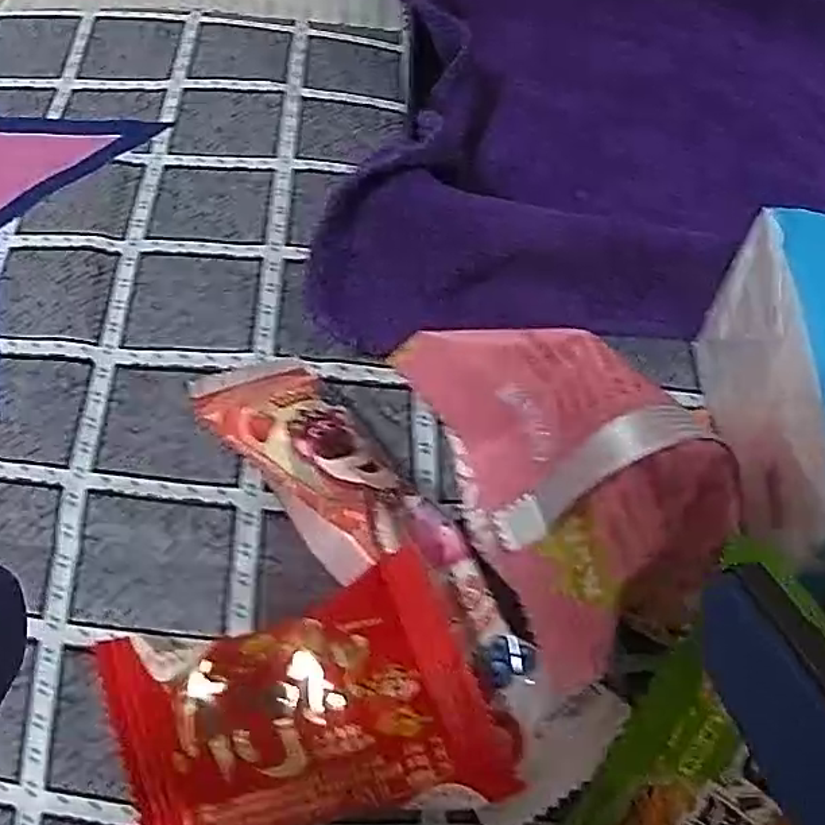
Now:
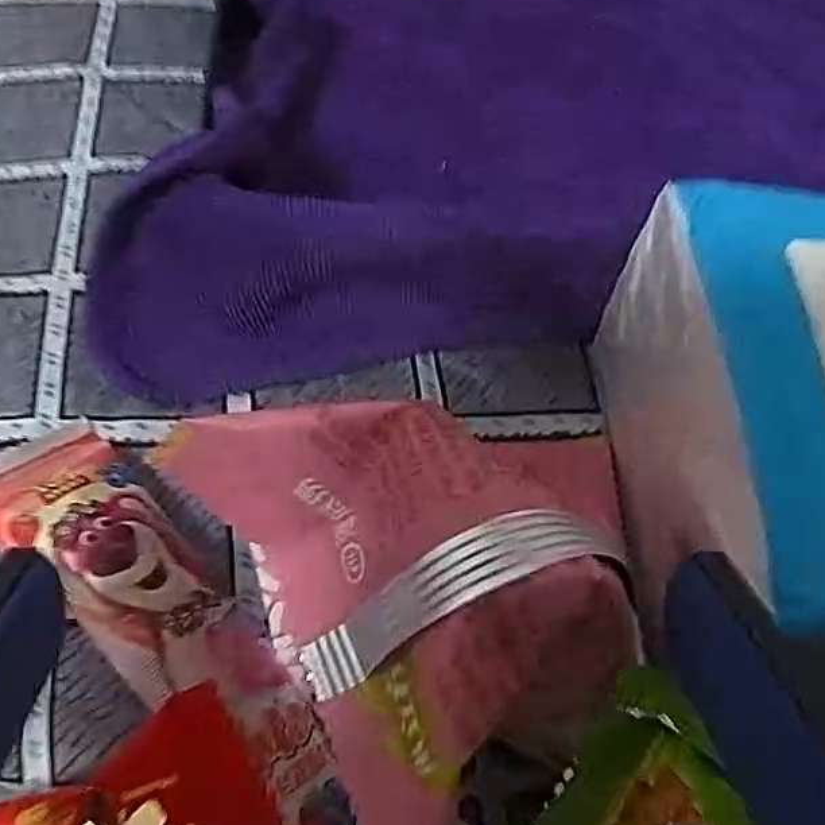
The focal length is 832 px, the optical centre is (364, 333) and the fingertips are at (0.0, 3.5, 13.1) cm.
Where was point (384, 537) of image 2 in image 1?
[564, 427]
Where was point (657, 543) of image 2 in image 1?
[751, 467]
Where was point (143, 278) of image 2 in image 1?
[361, 248]
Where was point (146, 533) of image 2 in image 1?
[358, 437]
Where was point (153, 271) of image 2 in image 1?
[369, 243]
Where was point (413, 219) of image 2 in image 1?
[569, 221]
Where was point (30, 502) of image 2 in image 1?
[264, 405]
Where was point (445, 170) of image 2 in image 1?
[581, 195]
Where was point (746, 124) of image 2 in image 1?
out of view
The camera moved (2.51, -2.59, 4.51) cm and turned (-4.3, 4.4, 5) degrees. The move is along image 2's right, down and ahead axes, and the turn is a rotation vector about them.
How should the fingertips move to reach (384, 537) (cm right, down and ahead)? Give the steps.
Match in image 1: (564, 427)
Lens distortion: small
With the camera's turn undone = (564, 427) rotated by (4.3, -4.4, -5) degrees = (501, 349)
Shift in y = 349 - 537 = -188 px
Pixels from centre = 349 - 333 = 16 px
Depth = (focal length * move down - pixels from centre * move ahead) / shift = (832 * (-2.59) - 16 * 4.51) / (-188) = (-2154.88 - 72.16) / (-188) = -2227.04 / (-188) = 11.8 cm
Right of the camera = (x - centre x) * depth / focal length = (384 - 364) * 11.8 / 832 = 0.3 cm
Down from the camera = (y - centre y) * depth / focal length = (537 - 333) * 11.8 / 832 = 2.9 cm
From the fingertips = (right, down, depth) - fingertips = (0.3, 2.9, 11.8) - (0.0, 3.5, 13.1) = (0.3, -0.6, -1.3) cm
Would the fingertips close on that exact spot? yes
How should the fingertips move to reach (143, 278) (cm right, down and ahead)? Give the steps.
Match in image 1: (361, 248)
Lens distortion: small
With the camera's turn undone = (361, 248) rotated by (4.3, -4.4, -5) degrees = (286, 187)
Shift in x = 286 - 143 = 143 px
Pixels from centre = 286 - 364 = -78 px
Depth = (focal length * move right - pixels from centre * move ahead) / shift = (832 * 2.51 - (-78) * 4.51) / 143 = (2088.32 - (-351.78)) / 143 = 2440.1 / 143 = 17.1 cm
Right of the camera ≈ -4.7 cm
Down from the camera ≈ -1.2 cm
From the fingertips = (right, down, depth) - fingertips = (-4.7, -1.2, 17.1) - (0.0, 3.5, 13.1) = (-4.7, -4.7, 4.0) cm
Would the fingertips close on that exact spot? no
